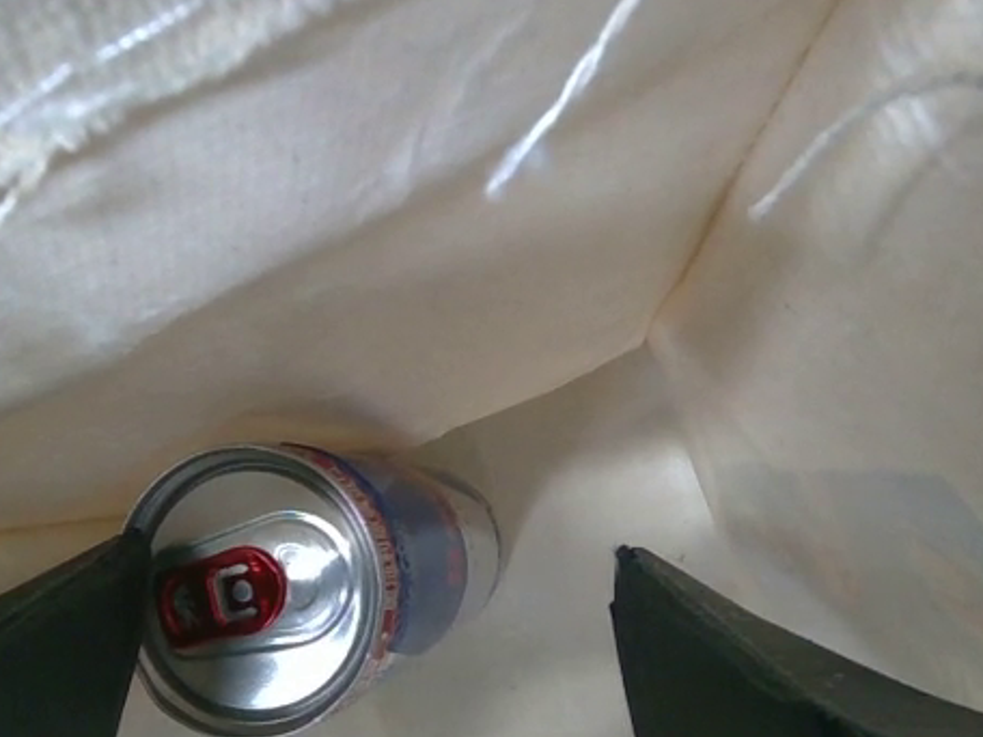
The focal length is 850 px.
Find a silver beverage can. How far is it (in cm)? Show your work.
Location: (313, 567)
Edges: (306, 446), (329, 713)
Span in the image = sqrt((329 - 306)^2 + (713 - 446)^2) = 268 px
Actual span ≈ 4.4 cm
Depth = focal length * actual span / span in the image = 850 * 4.4 / 268 = 14.0 cm
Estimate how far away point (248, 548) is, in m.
0.14
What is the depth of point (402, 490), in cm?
16.5
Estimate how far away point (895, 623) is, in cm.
15.8
